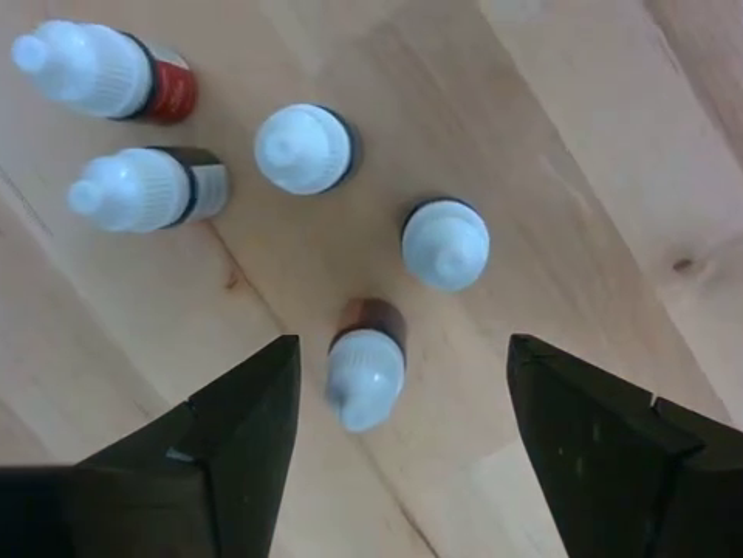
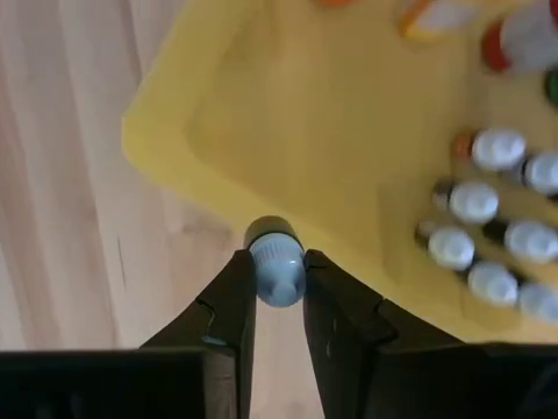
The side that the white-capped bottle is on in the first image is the left.
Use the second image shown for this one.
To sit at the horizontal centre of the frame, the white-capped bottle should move left.
